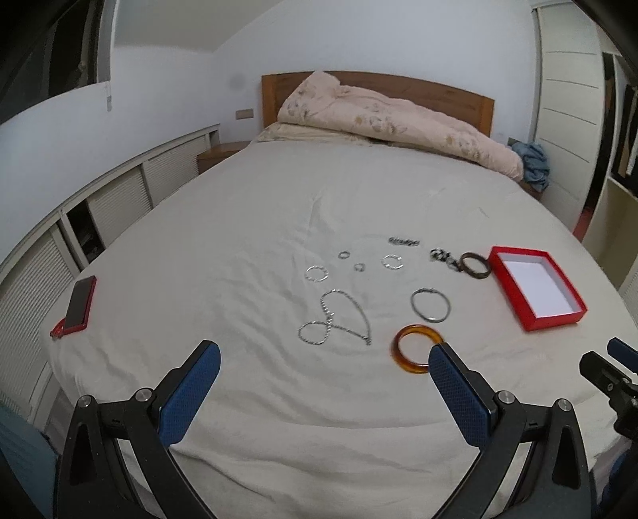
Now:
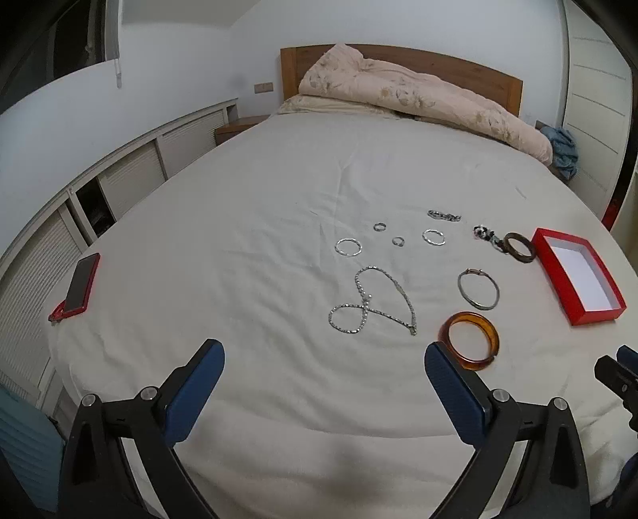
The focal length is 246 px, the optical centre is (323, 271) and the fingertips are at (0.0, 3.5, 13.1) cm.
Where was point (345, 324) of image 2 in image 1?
[312, 337]
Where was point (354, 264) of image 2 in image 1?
[320, 288]
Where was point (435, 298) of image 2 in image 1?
[389, 314]
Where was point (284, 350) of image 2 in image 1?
[262, 358]
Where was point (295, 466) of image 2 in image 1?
[276, 454]
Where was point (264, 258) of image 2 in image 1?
[245, 284]
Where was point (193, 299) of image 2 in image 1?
[185, 317]
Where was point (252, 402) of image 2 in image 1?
[237, 400]
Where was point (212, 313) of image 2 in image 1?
[201, 329]
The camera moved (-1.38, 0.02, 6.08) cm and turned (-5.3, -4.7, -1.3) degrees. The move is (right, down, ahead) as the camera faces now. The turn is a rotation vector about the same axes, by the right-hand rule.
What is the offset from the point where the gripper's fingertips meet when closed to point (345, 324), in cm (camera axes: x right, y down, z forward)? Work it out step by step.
Match in image 1: (312, 337)
Lens distortion: too large to triangulate
Depth by eye ~ 25.2 cm
Right of the camera ~ 2.3 cm
Down from the camera ~ 5.6 cm
From the fingertips = (right, down, depth) - fingertips = (2.3, 5.6, 25.2) - (0.0, 3.5, 13.1) = (2.3, 2.1, 12.1) cm
Between the fingers? no
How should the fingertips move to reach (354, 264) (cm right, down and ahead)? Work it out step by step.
Match in image 1: (320, 288)
Lens distortion: small
With the camera's turn undone = (320, 288) rotated by (5.3, 4.7, 1.3) degrees = (340, 265)
Parallax in x = 340 - 354 = -14 px
Pixels from centre = 340 - 323 = 17 px
Depth = (focal length * move right - pixels from centre * move ahead) / parallax = (246 * (-1.38) - 17 * 6.08) / (-14) = (-339.48 - 103.36) / (-14) = -442.84 / (-14) = 31.6 cm
Right of the camera = (x - centre x) * depth / focal length = (354 - 323) * 31.6 / 246 = 4.0 cm
Down from the camera = (y - centre y) * depth / focal length = (264 - 271) * 31.6 / 246 = -0.9 cm
From the fingertips = (right, down, depth) - fingertips = (4.0, -0.9, 31.6) - (0.0, 3.5, 13.1) = (4.0, -4.4, 18.5) cm
Between the fingers? no
